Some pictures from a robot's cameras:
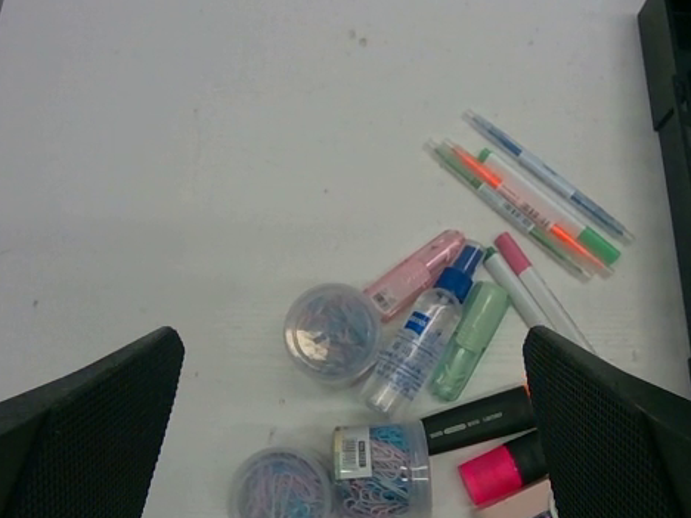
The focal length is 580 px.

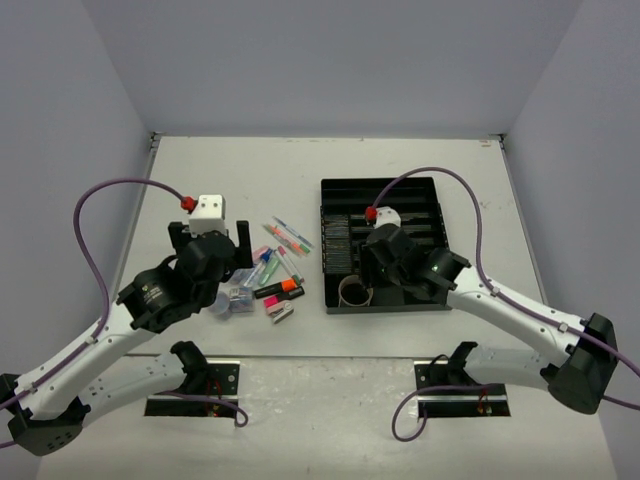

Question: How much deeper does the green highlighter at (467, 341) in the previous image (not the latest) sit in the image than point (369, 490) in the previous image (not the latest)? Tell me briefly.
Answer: Just about 6.2 cm.

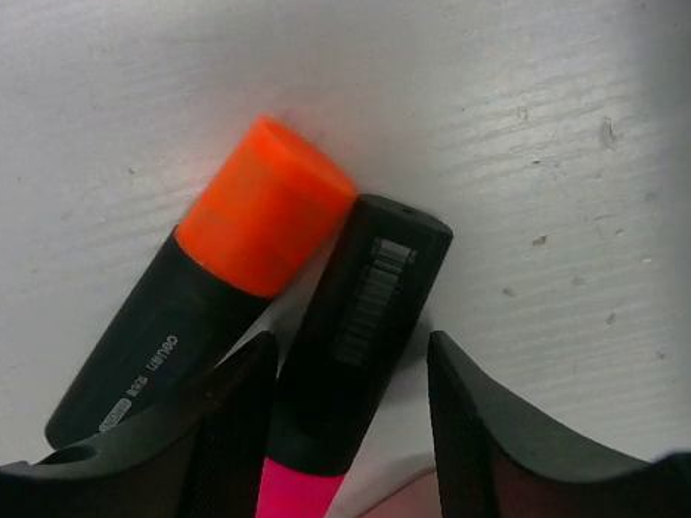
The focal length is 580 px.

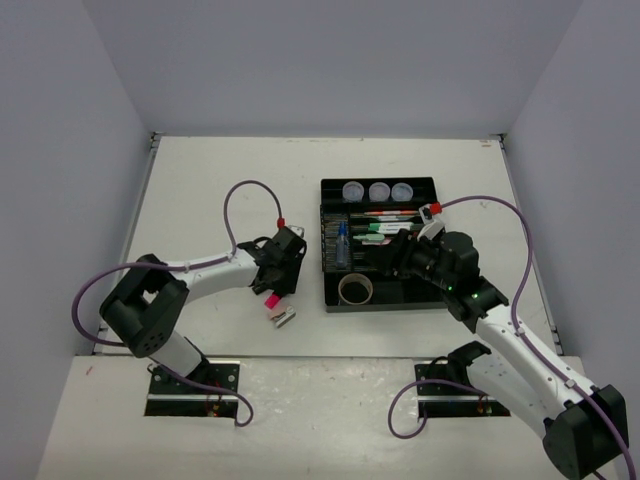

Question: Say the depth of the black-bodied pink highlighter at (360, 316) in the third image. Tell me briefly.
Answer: Around 13.2 cm.

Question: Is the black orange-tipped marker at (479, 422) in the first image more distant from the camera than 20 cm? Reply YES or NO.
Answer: YES

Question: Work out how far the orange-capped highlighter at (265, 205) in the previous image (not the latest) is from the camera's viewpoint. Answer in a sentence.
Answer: Its depth is about 12.0 cm.

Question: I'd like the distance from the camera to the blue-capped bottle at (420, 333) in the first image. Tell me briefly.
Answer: Looks like 36.3 cm.

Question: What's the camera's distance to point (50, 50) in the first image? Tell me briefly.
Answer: 48.1 cm.

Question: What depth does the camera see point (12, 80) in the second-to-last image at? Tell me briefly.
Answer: Depth: 12.5 cm.

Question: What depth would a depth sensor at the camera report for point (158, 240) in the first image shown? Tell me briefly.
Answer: Roughly 42.4 cm from the viewpoint.

